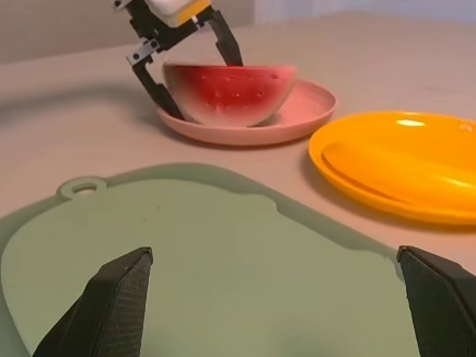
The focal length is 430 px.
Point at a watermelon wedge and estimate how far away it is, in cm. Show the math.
Pixel: (227, 93)
Edges: (172, 94), (289, 96)
Span in pixels = sqrt((289 - 172)^2 + (96 - 94)^2) = 117 px
Actual span ≈ 11.2 cm
Distance = focal length * actual span / span in pixels = 430 * 11.2 / 117 = 41.2 cm
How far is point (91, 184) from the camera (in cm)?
33.8
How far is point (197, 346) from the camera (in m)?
0.206
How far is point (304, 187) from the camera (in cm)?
33.6
